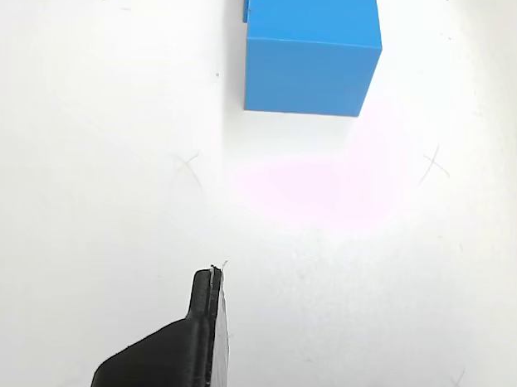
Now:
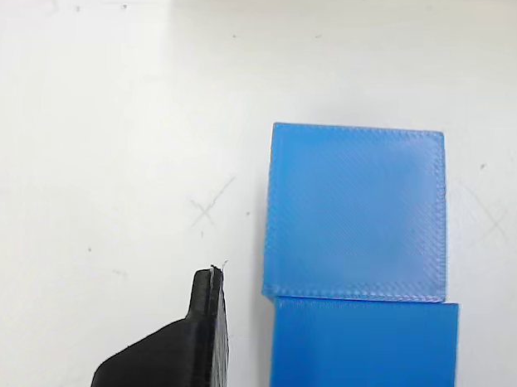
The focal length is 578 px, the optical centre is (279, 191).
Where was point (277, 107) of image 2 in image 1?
out of view
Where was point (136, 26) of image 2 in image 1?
out of view
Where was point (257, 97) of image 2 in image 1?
out of view
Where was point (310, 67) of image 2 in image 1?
out of view
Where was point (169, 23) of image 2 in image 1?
out of view
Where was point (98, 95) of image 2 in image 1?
out of view
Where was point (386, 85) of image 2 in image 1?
out of view
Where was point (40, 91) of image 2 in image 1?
out of view
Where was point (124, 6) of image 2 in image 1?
out of view
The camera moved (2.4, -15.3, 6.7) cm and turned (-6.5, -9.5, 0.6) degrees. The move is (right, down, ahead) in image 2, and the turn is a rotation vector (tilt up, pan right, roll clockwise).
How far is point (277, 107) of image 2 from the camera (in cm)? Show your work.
Same point in image 1: out of view, so can't triangulate
Depth by eye ≈ 21.0 cm
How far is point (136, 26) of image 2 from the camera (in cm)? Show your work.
Same point in image 1: out of view, so can't triangulate
Depth by eye ≈ 22.1 cm
